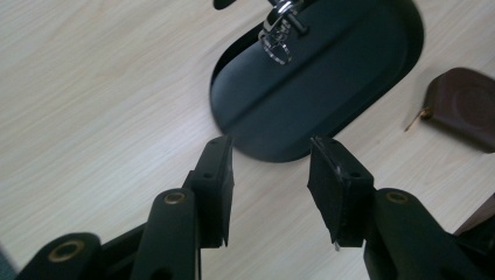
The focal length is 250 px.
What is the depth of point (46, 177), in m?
0.272
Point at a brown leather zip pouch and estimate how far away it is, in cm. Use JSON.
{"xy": [458, 110], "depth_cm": 31.3}
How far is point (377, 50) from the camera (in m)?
0.337
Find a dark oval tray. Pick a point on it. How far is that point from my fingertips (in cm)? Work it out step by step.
Where the fingertips would meet: at (270, 154), depth ≈ 11.2 cm
Dark oval tray: at (280, 104), depth ≈ 31.2 cm
Ahead = object depth - fingertip depth = 31.2 - 11.2 = 20.0 cm
Right of the fingertips ≈ 3.2 cm
Down from the fingertips ≈ -5.0 cm
Total distance = sqrt(ahead^2 + right^2 + down^2) = sqrt(20.0^2 + 3.2^2 + (-5.0)^2) = 20.9 cm
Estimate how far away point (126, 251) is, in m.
0.064
